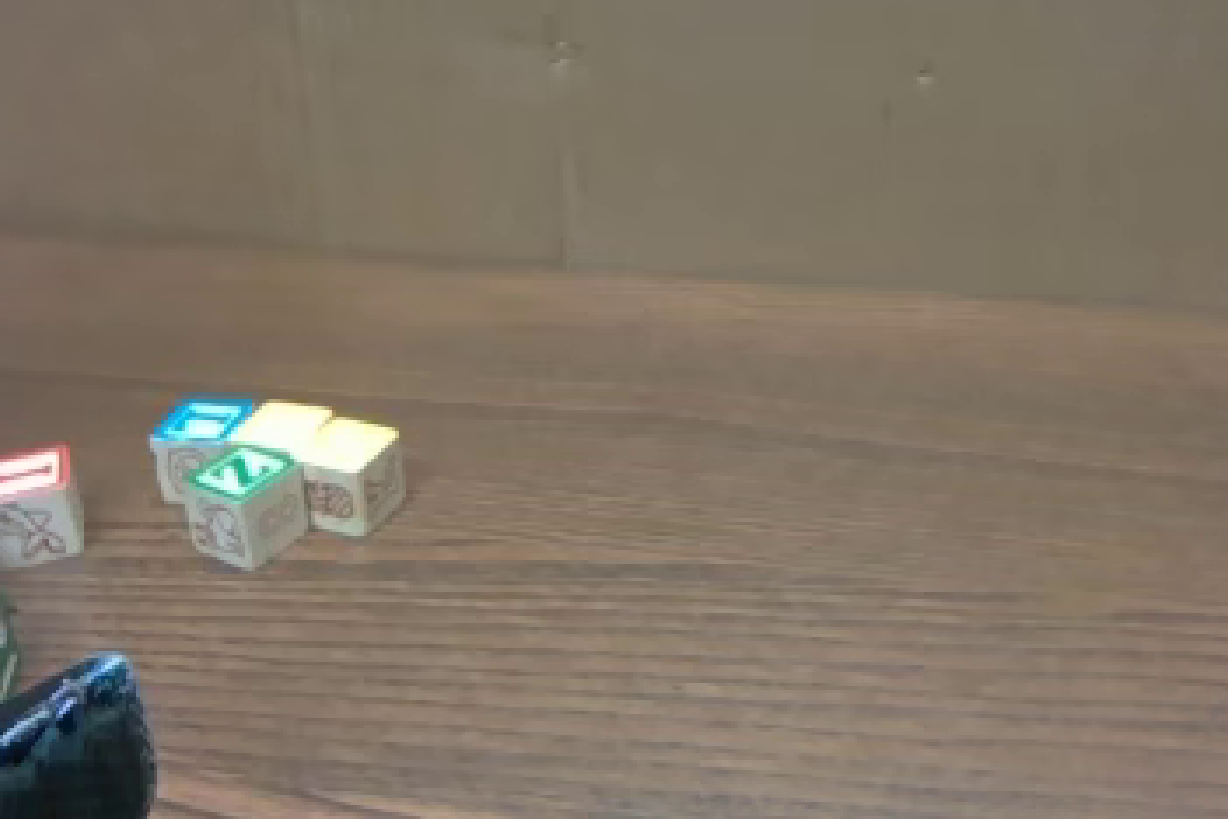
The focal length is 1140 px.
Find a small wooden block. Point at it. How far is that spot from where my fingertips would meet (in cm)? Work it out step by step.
Where the fingertips would meet: at (687, 720), depth ≈ 9.5 cm
Small wooden block: at (246, 523), depth ≈ 39.8 cm
Ahead = object depth − fingertip depth = 39.8 − 9.5 = 30.3 cm
Right of the fingertips ≈ -15.6 cm
Down from the fingertips ≈ 4.3 cm
Straight-line distance = √(ahead² + right² + down²) = √(30.3² + (-15.6)² + 4.3²) = 34.4 cm
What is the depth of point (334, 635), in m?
0.375
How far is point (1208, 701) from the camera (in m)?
0.349
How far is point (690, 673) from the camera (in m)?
0.360
